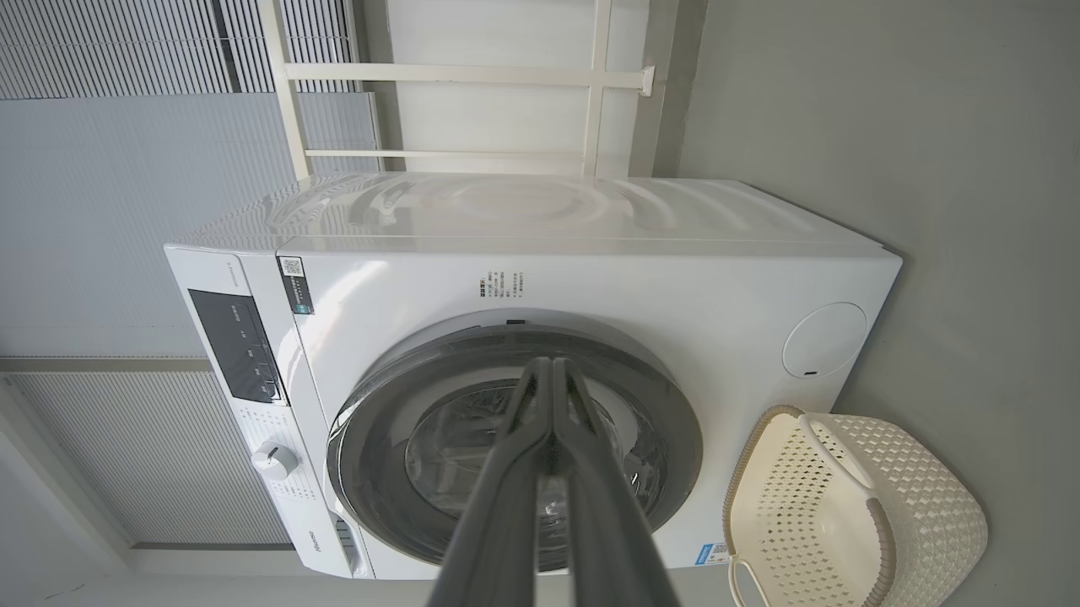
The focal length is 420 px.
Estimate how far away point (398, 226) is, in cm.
46.7
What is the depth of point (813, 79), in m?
0.57
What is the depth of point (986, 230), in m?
0.35
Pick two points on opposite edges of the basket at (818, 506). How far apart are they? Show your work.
Real span ≈ 28.6 cm
Endpoints: (725, 506), (979, 506)
Apparent span = 979 - 725 = 254 px
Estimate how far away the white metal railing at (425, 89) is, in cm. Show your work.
Real span ≈ 84.3 cm
Endpoints: (276, 89), (650, 89)
Apparent span = 650 - 276 = 374 px
Depth = focal length * real span / apparent span = 420 * 84.3 / 374 = 94.7 cm
